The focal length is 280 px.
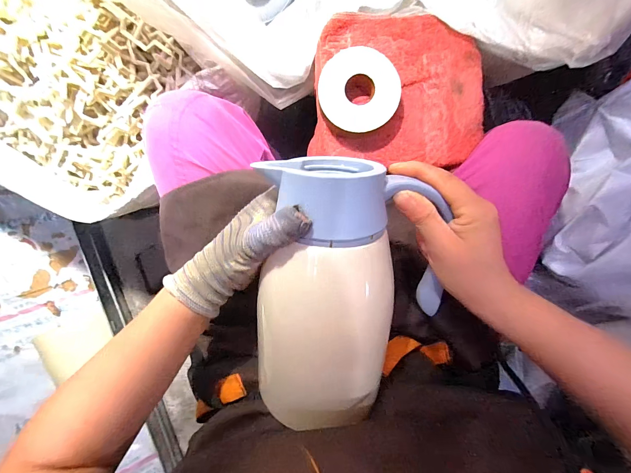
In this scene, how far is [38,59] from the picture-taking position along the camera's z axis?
1.075 ft

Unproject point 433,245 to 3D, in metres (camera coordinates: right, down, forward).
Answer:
(0.095, 0.007, 0.229)

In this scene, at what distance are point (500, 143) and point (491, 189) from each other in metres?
0.06

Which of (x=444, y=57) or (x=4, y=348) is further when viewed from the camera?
(x=4, y=348)

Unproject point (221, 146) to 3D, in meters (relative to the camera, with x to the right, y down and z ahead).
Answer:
(-0.103, -0.099, 0.312)

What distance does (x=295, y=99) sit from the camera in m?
0.44

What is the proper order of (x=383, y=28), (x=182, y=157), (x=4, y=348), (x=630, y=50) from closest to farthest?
(x=182, y=157) < (x=383, y=28) < (x=4, y=348) < (x=630, y=50)

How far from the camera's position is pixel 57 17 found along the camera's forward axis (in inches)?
13.20

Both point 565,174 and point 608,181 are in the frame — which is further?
point 608,181

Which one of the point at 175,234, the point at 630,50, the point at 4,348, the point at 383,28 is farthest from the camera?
the point at 630,50

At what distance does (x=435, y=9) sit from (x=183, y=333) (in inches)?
18.77

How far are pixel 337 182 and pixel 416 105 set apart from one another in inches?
10.08

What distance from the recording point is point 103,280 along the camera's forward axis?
0.53 m

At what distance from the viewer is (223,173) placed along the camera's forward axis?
1.016 feet

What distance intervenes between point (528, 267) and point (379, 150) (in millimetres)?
235

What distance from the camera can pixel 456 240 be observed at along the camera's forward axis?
0.22 meters

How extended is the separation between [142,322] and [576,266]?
23.28 inches

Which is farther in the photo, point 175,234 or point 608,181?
point 608,181

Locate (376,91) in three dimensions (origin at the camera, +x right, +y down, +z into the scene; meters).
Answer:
(0.074, -0.176, 0.347)

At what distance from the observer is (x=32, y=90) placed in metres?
0.35

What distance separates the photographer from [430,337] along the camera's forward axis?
0.35 metres

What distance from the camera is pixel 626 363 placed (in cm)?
21.0

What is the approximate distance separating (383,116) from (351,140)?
2.00 inches
